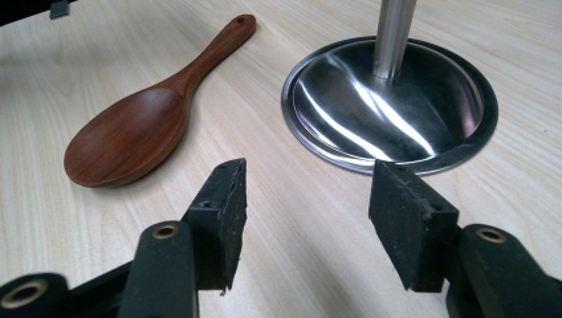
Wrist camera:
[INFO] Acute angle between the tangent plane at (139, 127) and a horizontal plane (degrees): 7
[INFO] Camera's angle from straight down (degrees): 37
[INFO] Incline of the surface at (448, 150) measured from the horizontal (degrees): 9
